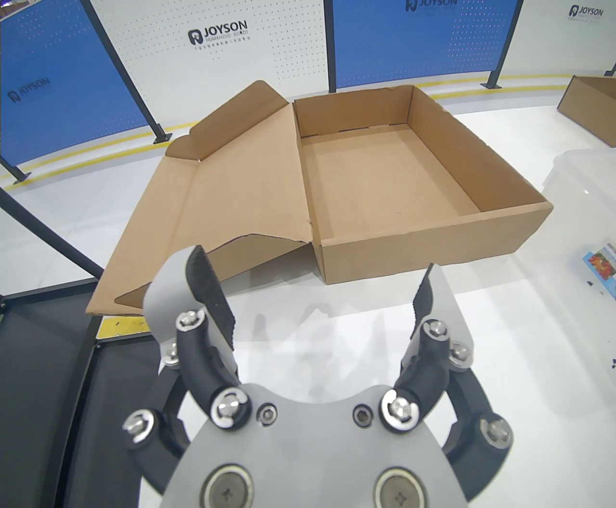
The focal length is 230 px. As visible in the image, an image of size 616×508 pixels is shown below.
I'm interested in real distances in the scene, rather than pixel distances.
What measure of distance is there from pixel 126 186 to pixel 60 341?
1.35m

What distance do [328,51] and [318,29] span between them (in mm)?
148

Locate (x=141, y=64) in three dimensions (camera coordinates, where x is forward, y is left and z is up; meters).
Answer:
(1.352, 1.039, 1.204)

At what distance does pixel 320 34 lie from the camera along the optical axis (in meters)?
1.47

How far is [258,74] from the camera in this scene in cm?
158.8

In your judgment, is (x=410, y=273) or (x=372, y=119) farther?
(x=372, y=119)

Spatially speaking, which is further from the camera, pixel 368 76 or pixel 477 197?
pixel 368 76

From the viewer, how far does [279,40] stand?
1458 mm

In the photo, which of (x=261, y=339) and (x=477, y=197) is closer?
(x=261, y=339)

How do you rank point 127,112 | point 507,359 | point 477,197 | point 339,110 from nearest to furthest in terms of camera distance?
point 507,359
point 477,197
point 339,110
point 127,112

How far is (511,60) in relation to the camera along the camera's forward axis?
1.69m

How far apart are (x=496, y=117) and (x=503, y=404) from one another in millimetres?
495

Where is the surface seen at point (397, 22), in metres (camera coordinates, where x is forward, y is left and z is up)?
(1.444, -0.622, 1.578)

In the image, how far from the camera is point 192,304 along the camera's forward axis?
0.302 ft

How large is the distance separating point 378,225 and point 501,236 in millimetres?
125

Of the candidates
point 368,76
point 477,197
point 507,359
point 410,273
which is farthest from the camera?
point 368,76

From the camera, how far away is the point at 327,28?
1439 mm

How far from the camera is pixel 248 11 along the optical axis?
1307 mm

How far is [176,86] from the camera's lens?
150.7cm

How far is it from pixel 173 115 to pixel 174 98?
11.5cm

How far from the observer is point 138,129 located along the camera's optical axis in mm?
1621

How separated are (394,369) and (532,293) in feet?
0.52

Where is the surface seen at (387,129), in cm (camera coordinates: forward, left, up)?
(41.5, -15.0, 23.0)
